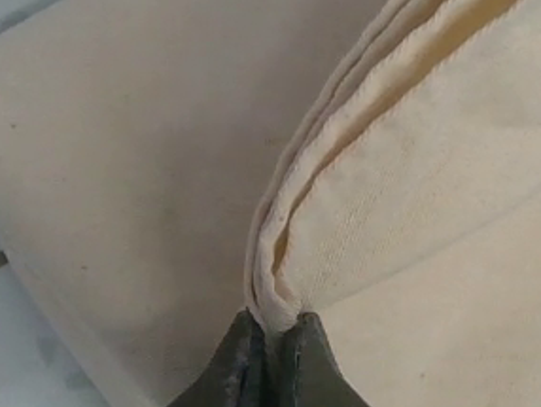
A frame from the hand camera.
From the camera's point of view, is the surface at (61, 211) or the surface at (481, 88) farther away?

The surface at (61, 211)

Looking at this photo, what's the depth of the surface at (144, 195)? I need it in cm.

20.2 centimetres

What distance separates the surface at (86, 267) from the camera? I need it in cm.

19.1 centimetres

